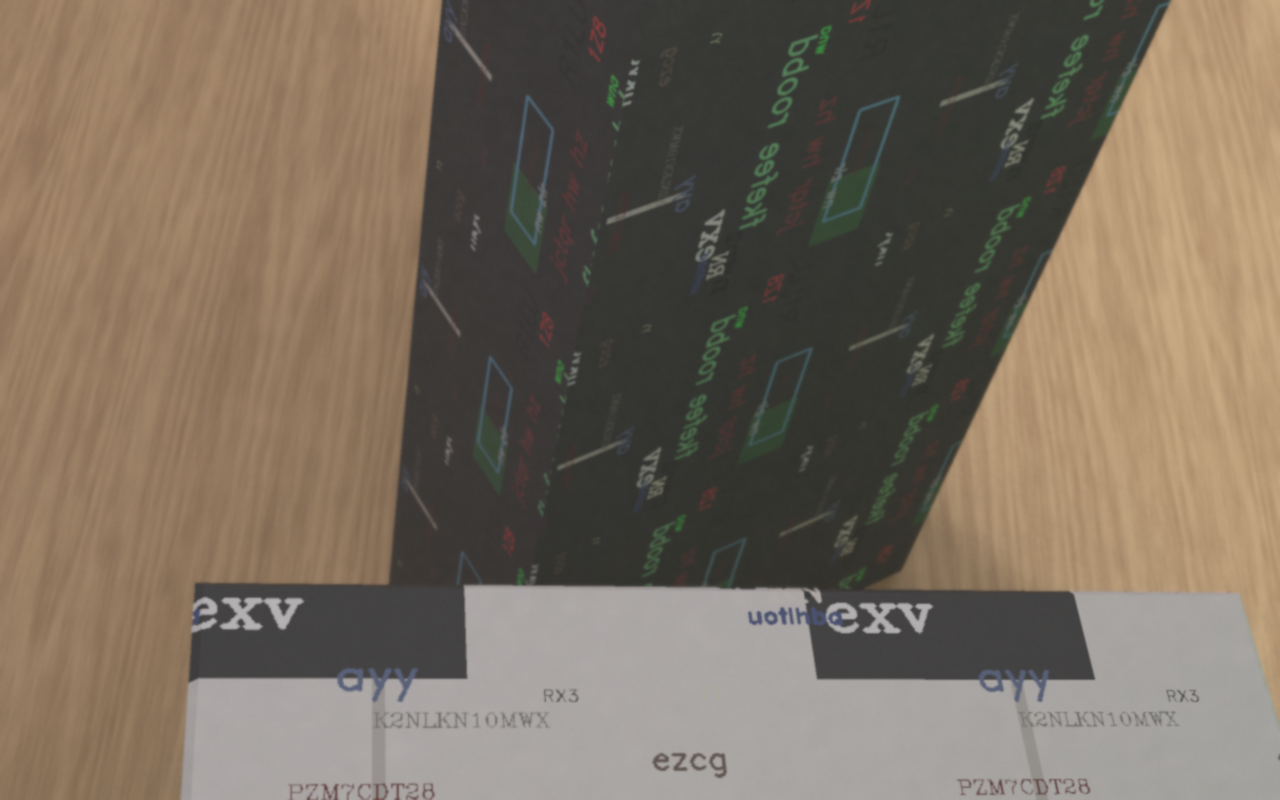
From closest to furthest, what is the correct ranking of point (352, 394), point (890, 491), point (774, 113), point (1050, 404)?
point (774, 113) → point (890, 491) → point (352, 394) → point (1050, 404)

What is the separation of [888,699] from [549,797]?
30 mm

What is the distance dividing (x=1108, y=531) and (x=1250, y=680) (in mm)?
224

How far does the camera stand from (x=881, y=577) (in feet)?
1.217

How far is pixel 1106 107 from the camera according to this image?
276 millimetres

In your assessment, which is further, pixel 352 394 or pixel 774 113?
pixel 352 394

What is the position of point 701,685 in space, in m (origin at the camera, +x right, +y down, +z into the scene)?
(0.005, 0.023, 0.160)

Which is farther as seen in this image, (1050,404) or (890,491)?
(1050,404)

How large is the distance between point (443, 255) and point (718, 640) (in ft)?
0.405

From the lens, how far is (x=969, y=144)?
262mm

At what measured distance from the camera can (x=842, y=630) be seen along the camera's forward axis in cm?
16.6

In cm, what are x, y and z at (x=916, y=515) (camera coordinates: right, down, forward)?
(5.0, 2.1, 35.6)

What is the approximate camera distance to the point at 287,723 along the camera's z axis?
15.3cm

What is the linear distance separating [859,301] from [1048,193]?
3.3 centimetres

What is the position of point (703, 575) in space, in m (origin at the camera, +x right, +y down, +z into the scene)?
(0.010, 0.029, 0.324)

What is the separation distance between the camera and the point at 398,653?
0.518 ft

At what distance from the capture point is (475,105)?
0.248m

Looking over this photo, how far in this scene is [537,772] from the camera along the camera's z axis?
153mm

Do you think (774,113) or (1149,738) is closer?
(1149,738)

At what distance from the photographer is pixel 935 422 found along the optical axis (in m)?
0.328

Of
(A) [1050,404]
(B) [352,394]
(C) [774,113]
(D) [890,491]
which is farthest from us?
(A) [1050,404]

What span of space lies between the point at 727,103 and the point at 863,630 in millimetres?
80

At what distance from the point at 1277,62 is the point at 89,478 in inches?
11.94
